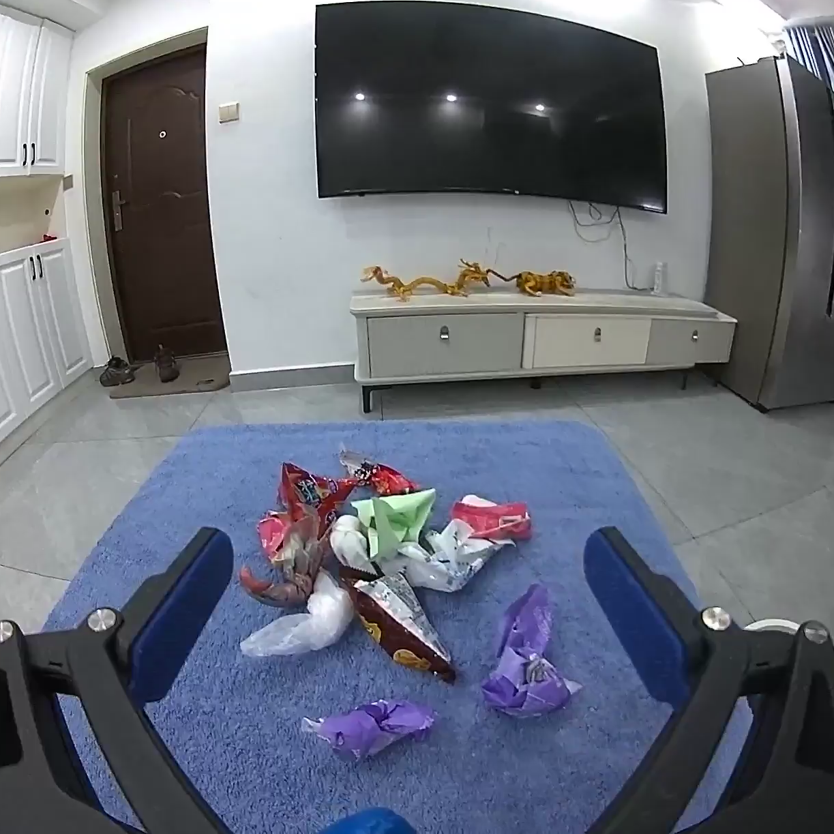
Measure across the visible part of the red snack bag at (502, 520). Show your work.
Physical size ≈ 7.3 cm
Opposite edges: (450, 512), (531, 525)
Size in the image = √((531 - 450)² + (525 - 512)²) = 82 px
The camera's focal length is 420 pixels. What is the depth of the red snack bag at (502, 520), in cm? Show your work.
Distance = focal length × physical size / size in the image = 420 × 7.3 / 82 = 37.4 cm
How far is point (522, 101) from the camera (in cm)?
132.1
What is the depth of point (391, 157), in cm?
140.3
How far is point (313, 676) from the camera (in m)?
0.244
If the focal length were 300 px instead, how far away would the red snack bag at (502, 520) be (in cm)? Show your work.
Distance = focal length × physical size / size in the image = 300 × 7.3 / 82 = 26.7 cm
